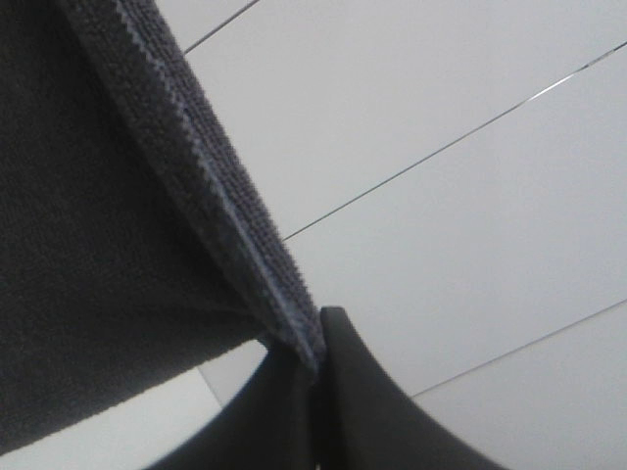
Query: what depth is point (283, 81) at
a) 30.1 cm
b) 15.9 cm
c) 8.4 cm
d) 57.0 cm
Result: d
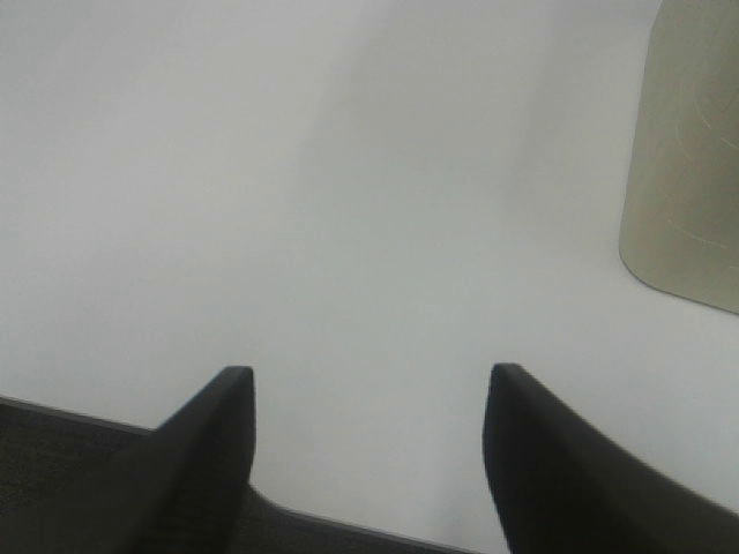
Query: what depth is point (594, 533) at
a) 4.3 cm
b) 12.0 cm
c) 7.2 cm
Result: c
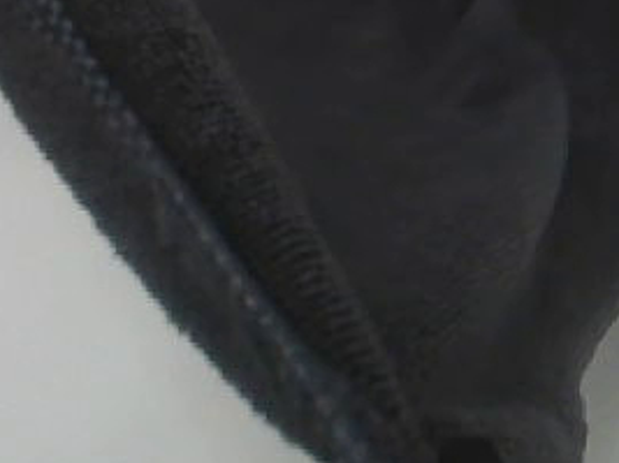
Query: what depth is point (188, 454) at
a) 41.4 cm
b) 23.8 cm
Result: a
